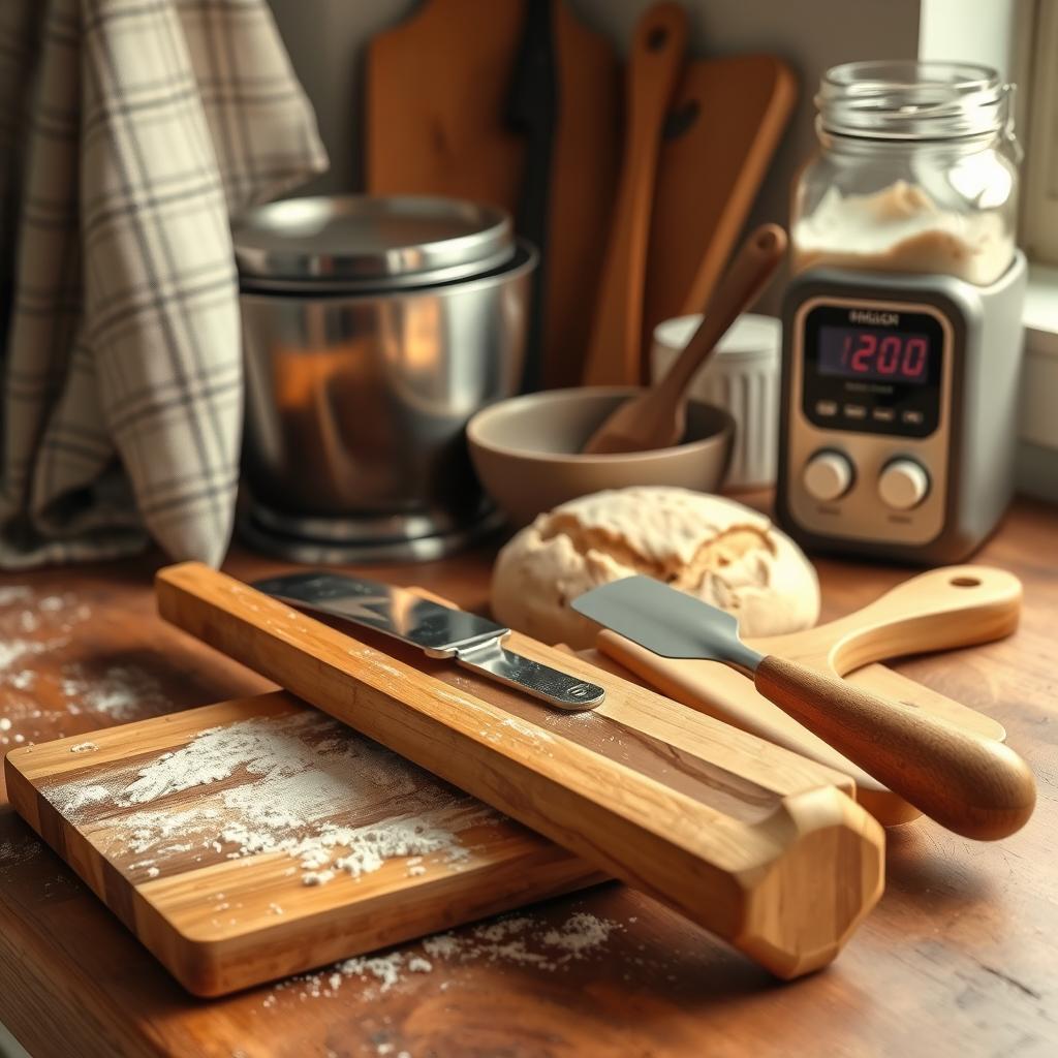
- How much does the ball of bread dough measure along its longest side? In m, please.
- 0.18m
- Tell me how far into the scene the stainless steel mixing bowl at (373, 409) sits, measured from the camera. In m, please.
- 1.50m
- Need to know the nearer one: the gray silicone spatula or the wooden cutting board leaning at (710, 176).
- the gray silicone spatula
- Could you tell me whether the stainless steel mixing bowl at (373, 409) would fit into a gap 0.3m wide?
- yes
